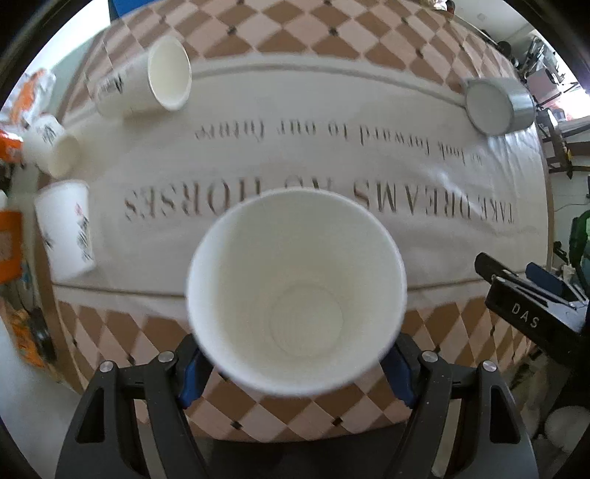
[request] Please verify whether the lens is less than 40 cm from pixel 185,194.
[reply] Yes
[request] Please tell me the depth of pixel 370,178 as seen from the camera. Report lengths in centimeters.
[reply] Approx. 19.4 cm
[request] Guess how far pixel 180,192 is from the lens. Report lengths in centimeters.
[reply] Approx. 18.3 cm
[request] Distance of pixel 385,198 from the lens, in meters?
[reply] Approx. 0.197 m
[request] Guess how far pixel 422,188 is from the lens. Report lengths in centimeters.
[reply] Approx. 19.9 cm
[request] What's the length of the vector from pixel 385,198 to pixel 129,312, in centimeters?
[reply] Approx. 28.5 cm
